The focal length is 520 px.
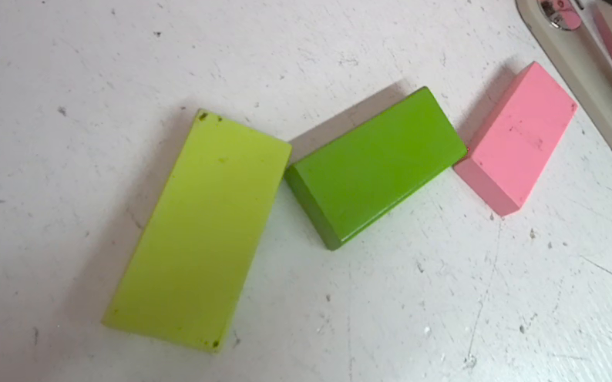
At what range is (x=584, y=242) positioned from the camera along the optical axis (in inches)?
8.00

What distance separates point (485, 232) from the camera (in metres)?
0.194

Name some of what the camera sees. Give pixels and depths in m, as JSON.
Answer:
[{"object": "lime brick", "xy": [202, 229], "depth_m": 0.159}]

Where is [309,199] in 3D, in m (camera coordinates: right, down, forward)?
(0.003, 0.002, 0.171)

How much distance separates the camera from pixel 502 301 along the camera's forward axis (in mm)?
189

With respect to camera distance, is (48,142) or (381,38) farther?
(381,38)

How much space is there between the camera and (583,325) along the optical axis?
0.194 m

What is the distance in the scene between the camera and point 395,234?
186 millimetres

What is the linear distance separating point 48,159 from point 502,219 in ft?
0.493

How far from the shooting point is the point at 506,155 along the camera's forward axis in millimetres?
187

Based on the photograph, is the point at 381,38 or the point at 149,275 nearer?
the point at 149,275

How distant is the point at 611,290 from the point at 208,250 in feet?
0.531

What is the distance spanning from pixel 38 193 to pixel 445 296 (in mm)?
126

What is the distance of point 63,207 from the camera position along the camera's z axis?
0.546ft

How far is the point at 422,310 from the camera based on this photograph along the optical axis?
18.2 cm

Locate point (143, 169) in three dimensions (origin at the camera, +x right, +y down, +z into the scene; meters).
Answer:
(-0.045, -0.007, 0.173)

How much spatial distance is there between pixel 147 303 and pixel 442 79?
12.7 cm

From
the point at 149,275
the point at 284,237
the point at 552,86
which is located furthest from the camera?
the point at 552,86
